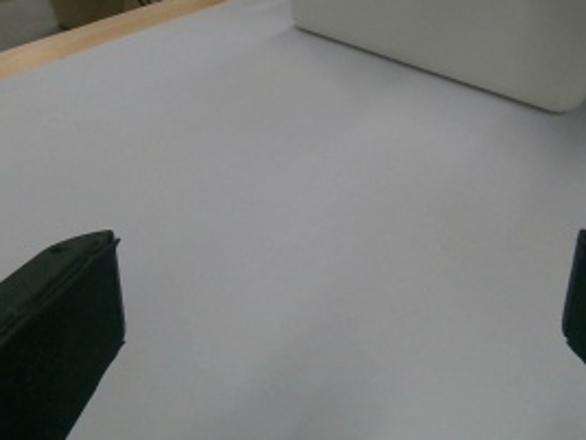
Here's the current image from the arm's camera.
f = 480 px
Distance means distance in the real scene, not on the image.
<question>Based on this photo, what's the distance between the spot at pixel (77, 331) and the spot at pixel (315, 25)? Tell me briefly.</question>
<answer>Around 412 mm.</answer>
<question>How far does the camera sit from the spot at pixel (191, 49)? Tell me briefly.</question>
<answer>The spot at pixel (191, 49) sits about 415 mm away.</answer>
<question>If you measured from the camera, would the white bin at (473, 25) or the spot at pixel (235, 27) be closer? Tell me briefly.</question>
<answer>The white bin at (473, 25).</answer>
